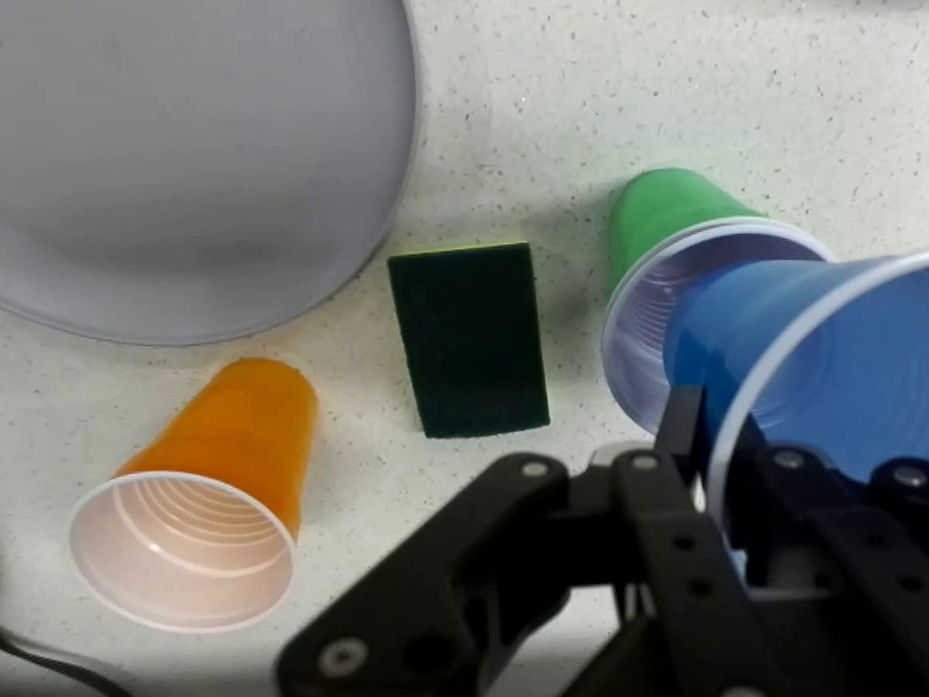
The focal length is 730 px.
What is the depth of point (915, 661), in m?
0.075
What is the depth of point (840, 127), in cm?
35.4
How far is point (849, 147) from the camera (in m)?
0.359
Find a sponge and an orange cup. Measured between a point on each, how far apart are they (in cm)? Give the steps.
Sponge: pixel (461, 288), depth ≈ 36.7 cm
Orange cup: pixel (185, 528), depth ≈ 35.4 cm
Difference across the image ≈ 17.6 cm
Depth difference = 36.7 - 35.4 = 1.3 cm
Distance = sqrt(difference across the image^2 + depth difference^2) = sqrt(17.6^2 + 1.3^2) = 17.6 cm
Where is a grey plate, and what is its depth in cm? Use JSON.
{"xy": [168, 138], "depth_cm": 33.4}
